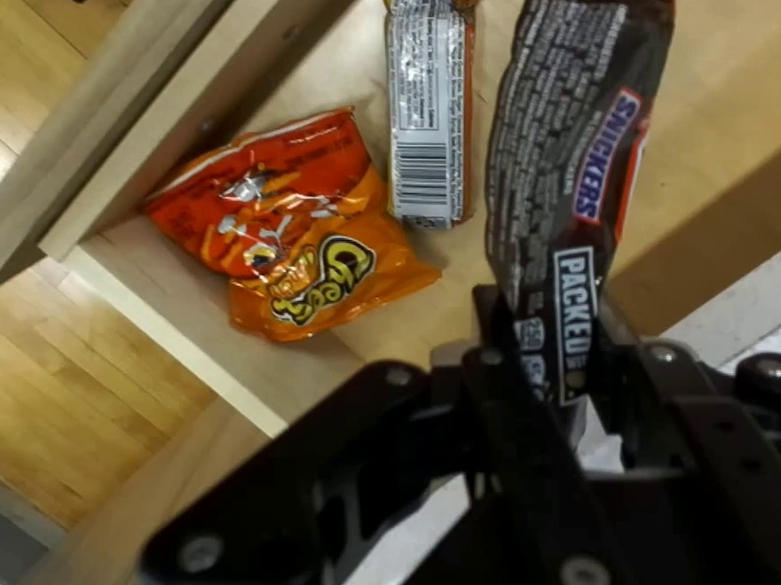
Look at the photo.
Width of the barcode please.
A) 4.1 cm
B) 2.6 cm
B) 2.6 cm

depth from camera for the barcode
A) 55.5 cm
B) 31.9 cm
B) 31.9 cm

